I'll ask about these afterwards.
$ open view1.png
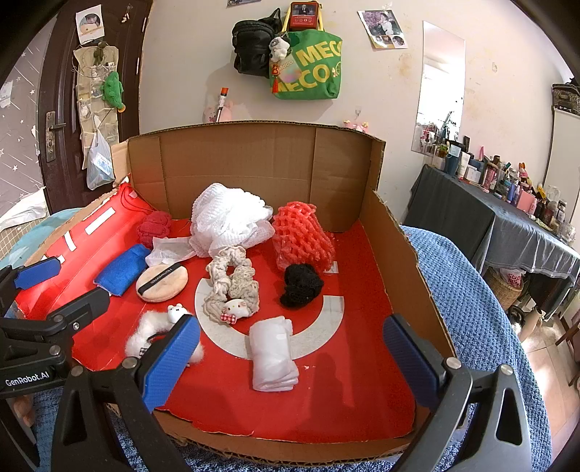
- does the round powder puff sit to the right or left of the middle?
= left
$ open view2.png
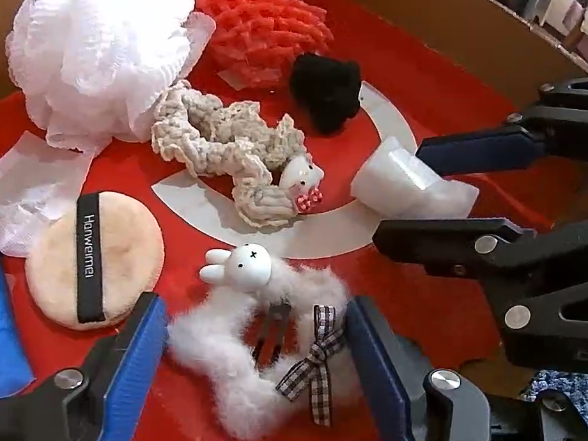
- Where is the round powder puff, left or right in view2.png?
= left
